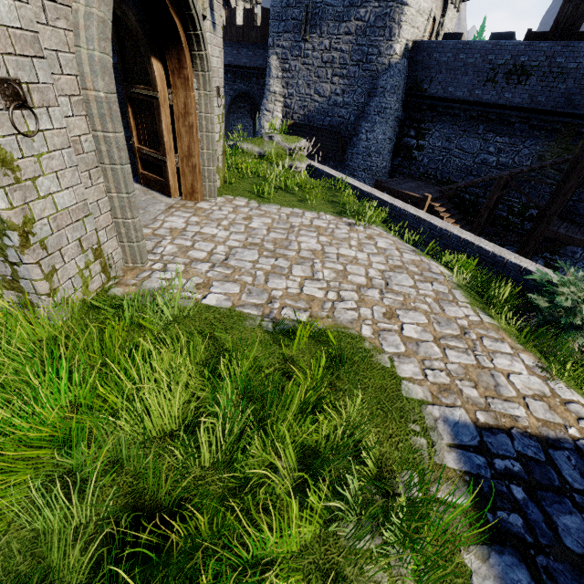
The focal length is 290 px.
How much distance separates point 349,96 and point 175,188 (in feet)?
56.9

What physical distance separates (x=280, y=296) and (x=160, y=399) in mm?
2222

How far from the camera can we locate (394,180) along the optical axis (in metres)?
17.8

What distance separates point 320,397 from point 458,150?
20414mm

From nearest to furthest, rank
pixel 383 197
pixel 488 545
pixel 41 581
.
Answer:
pixel 41 581 → pixel 488 545 → pixel 383 197

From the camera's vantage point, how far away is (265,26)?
23.0m

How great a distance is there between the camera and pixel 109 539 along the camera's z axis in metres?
1.92

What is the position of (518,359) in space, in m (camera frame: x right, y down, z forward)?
(2.94, 0.87, 3.79)

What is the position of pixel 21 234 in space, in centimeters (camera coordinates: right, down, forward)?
(-254, -54, 274)

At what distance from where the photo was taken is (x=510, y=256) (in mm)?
6656

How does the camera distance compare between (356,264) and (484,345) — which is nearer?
(484,345)

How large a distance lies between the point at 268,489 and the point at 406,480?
1.13 meters

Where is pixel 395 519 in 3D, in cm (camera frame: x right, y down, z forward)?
(73, 160, 205)

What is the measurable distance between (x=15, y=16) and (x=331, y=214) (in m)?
6.01

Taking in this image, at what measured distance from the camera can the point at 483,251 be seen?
6.98m

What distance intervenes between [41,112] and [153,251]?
95.4 inches

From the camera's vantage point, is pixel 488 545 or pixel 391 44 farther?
pixel 391 44

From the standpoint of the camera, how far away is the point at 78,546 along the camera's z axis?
1.74 metres

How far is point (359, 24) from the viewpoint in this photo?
17.2 m

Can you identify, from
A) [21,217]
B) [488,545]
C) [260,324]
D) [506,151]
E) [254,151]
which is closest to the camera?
[488,545]

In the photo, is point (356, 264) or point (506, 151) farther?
point (506, 151)

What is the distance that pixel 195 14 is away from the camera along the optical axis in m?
4.98

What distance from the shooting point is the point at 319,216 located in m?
7.22
